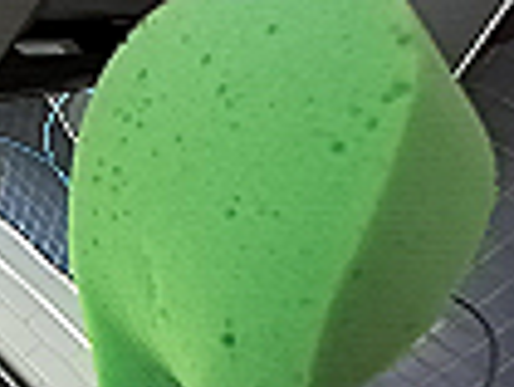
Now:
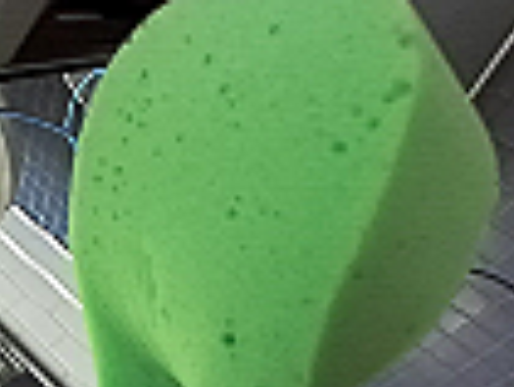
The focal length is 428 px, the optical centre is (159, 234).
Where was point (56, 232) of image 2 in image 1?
[36, 242]
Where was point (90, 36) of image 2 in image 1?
[57, 69]
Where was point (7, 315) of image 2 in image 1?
out of view
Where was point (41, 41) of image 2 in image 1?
[6, 74]
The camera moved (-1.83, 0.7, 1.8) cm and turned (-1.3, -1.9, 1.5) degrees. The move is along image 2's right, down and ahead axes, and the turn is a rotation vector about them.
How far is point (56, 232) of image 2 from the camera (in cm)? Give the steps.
Same point in image 1: (36, 242)
Lens distortion: small
Without the rotation = (36, 242) rotated by (1.3, 1.9, -1.5) degrees = (51, 235)
Disparity in x = 51 - 56 = -5 px, too small to triangulate
Estimated depth: about 126.4 cm
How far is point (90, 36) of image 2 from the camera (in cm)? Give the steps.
Same point in image 1: (57, 69)
Lens distortion: small
Without the rotation = (57, 69) rotated by (1.3, 1.9, -1.5) degrees = (67, 62)
Disparity in y = 62 - 36 = 26 px
Pixels from centre = 62 - 234 = -172 px
Depth = (focal length * move down - pixels from centre * move ahead) / disparity = (428 * 0.7 - (-172) * 1.8) / 26 = (299.6 - (-309.6)) / 26 = 609.2 / 26 = 23.4 cm
